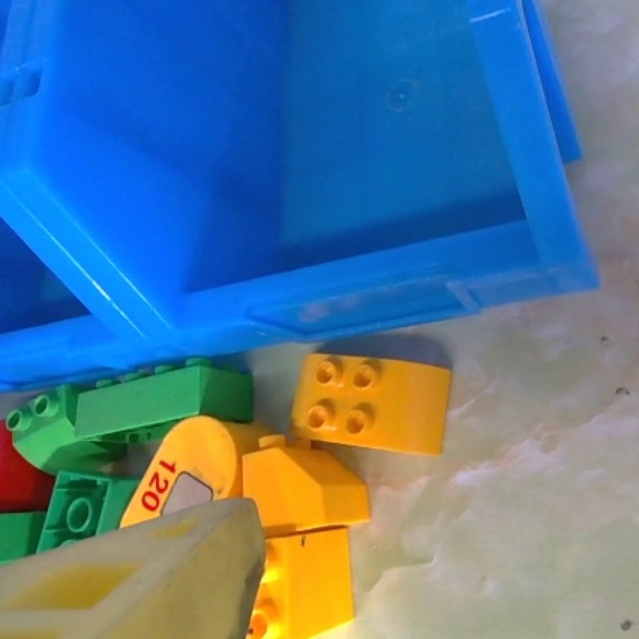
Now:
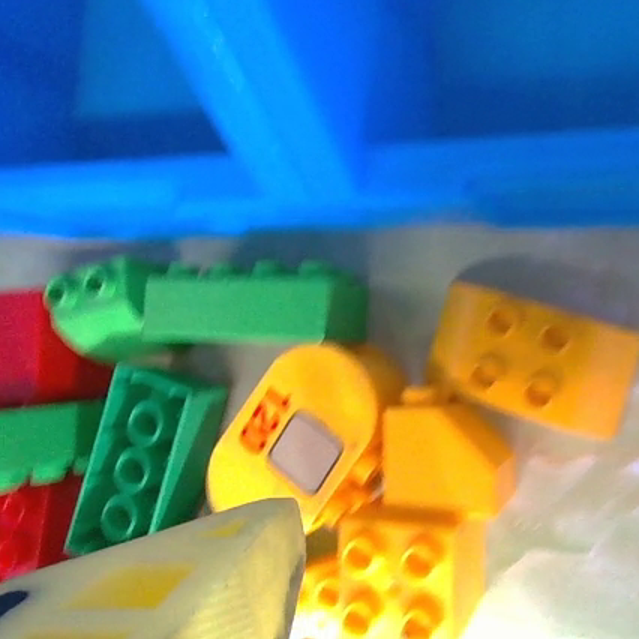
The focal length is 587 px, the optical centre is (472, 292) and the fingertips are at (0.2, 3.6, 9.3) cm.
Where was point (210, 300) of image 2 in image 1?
[121, 401]
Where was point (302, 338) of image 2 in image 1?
[184, 415]
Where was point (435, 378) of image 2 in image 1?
[289, 431]
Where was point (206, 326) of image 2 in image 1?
[120, 423]
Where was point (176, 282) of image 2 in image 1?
[97, 392]
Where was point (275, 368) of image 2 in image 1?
[165, 443]
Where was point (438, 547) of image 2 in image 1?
[277, 554]
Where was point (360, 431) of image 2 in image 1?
[226, 476]
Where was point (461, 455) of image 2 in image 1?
[294, 479]
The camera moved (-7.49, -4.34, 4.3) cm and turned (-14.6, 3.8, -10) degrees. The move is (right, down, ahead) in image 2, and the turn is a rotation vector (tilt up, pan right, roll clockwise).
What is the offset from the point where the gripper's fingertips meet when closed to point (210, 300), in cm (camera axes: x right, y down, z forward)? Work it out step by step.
Same point in image 1: (121, 401)
Lens distortion: small
Without the rotation = (121, 401) rotated by (14.6, -3.8, 10) degrees = (65, 184)
Parallax in x = 65 - 210 = -145 px
Pixels from centre = 65 - 472 = -407 px
Depth = (focal length * move right - pixels from centre * move ahead) / parallax = (587 * (-7.49) - (-407) * 4.3) / (-145) = (-4396.63 - (-1750.1)) / (-145) = -2646.53 / (-145) = 18.3 cm
Right of the camera = (x - centre x) * depth / focal length = (210 - 472) * 18.3 / 587 = -8.2 cm
Down from the camera = (y - centre y) * depth / focal length = (300 - 292) * 18.3 / 587 = 0.2 cm
From the fingertips = (right, down, depth) - fingertips = (-8.2, 0.2, 18.3) - (0.2, 3.6, 9.3) = (-8.4, -3.4, 9.0) cm
Would the fingertips close on that exact spot? no
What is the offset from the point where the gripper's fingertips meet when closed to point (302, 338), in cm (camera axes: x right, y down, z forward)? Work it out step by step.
Same point in image 1: (184, 415)
Lens distortion: small
Without the rotation = (184, 415) rotated by (14.6, -3.8, 10) degrees = (133, 210)
Parallax in x = 133 - 302 = -169 px
Pixels from centre = 133 - 472 = -339 px
Depth = (focal length * move right - pixels from centre * move ahead) / parallax = (587 * (-7.49) - (-339) * 4.3) / (-169) = (-4396.63 - (-1457.7)) / (-169) = -2938.93 / (-169) = 17.4 cm
Right of the camera = (x - centre x) * depth / focal length = (302 - 472) * 17.4 / 587 = -5.0 cm
Down from the camera = (y - centre y) * depth / focal length = (338 - 292) * 17.4 / 587 = 1.4 cm
From the fingertips = (right, down, depth) - fingertips = (-5.0, 1.4, 17.4) - (0.2, 3.6, 9.3) = (-5.2, -2.2, 8.1) cm
Would the fingertips close on that exact spot? no
